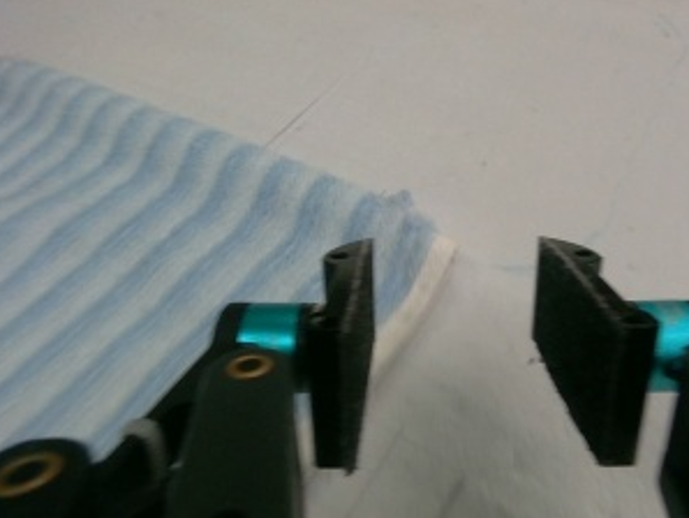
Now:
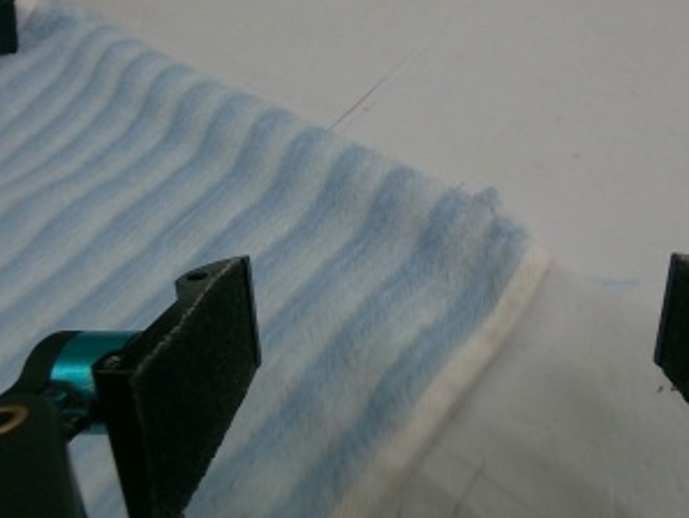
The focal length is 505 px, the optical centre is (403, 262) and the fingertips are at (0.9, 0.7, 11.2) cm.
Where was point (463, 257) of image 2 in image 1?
[381, 251]
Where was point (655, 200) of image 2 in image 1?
[549, 197]
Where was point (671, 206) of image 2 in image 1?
[562, 203]
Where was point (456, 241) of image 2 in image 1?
[373, 238]
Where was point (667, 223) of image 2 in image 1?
[558, 217]
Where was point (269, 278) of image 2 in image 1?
[207, 279]
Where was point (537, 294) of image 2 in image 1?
[446, 279]
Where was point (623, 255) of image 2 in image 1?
[520, 245]
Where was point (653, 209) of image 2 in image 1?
[546, 205]
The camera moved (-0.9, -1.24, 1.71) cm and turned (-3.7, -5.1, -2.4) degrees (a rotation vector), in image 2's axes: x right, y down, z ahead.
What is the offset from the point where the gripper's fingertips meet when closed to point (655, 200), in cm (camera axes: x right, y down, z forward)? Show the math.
Match in image 1: (549, 197)
Lens distortion: small
Without the rotation = (549, 197) rotated by (3.7, 5.1, 2.4) degrees = (604, 168)
Parallax in x = 604 - 655 = -51 px
Pixels from centre = 604 - 403 = 201 px
Depth = (focal length * move right - pixels from centre * move ahead) / parallax = (505 * (-0.9) - 201 * 1.71) / (-51) = (-454.5 - 343.71) / (-51) = -798.21 / (-51) = 15.7 cm
Right of the camera = (x - centre x) * depth / focal length = (655 - 403) * 15.7 / 505 = 7.8 cm
Down from the camera = (y - centre y) * depth / focal length = (200 - 262) * 15.7 / 505 = -1.9 cm
From the fingertips = (right, down, depth) - fingertips = (7.8, -1.9, 15.7) - (0.9, 0.7, 11.2) = (6.9, -2.6, 4.5) cm
Between the fingers? no
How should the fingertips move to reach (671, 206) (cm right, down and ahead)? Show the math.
Match in image 1: (562, 203)
Lens distortion: small
Without the rotation = (562, 203) rotated by (3.7, 5.1, 2.4) degrees = (618, 175)
Parallax in x = 618 - 671 = -53 px
Pixels from centre = 618 - 403 = 215 px
Depth = (focal length * move right - pixels from centre * move ahead) / parallax = (505 * (-0.9) - 215 * 1.71) / (-53) = (-454.5 - 367.65) / (-53) = -822.15 / (-53) = 15.5 cm
Right of the camera = (x - centre x) * depth / focal length = (671 - 403) * 15.5 / 505 = 8.2 cm
Down from the camera = (y - centre y) * depth / focal length = (206 - 262) * 15.5 / 505 = -1.7 cm
From the fingertips = (right, down, depth) - fingertips = (8.2, -1.7, 15.5) - (0.9, 0.7, 11.2) = (7.3, -2.4, 4.3) cm
Between the fingers? no
